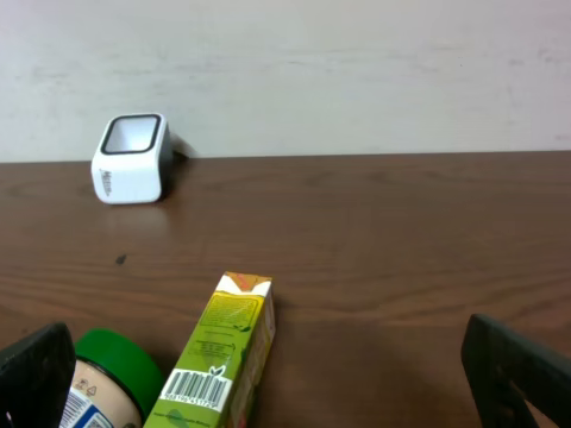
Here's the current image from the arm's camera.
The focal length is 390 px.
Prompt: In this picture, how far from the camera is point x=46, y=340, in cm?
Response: It's roughly 8.2 cm from the lens.

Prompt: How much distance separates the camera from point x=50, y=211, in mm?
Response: Depth: 488 mm.

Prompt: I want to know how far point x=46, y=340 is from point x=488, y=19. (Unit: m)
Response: About 0.597 m, straight-line.

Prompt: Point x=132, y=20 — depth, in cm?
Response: That's 51.8 cm.

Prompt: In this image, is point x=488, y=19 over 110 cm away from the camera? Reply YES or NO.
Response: NO

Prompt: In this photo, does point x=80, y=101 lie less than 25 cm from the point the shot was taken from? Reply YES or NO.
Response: NO

